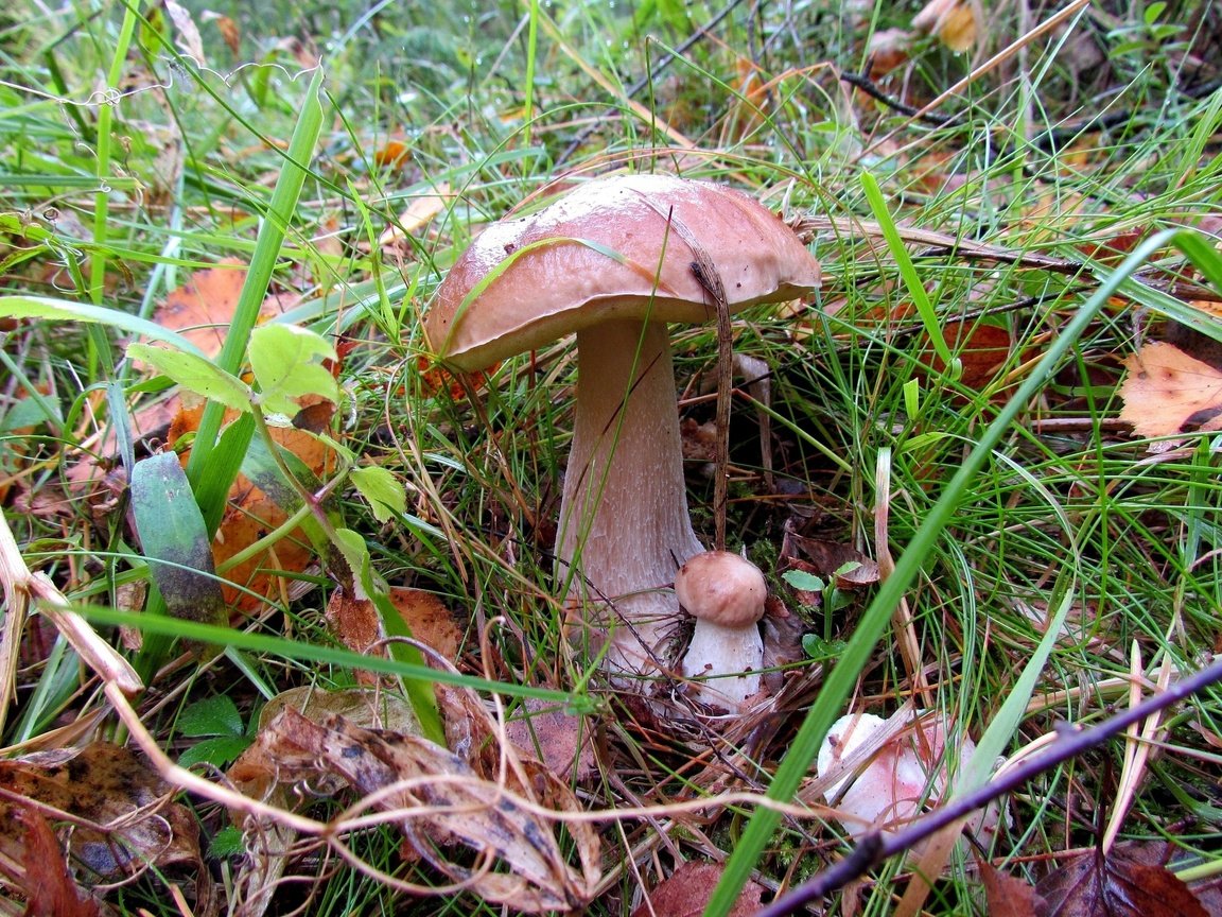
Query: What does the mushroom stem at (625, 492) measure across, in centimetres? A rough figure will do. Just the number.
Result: 4
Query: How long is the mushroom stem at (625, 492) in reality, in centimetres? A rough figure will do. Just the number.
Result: 12
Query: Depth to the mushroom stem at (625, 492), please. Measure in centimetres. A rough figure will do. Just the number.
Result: 28
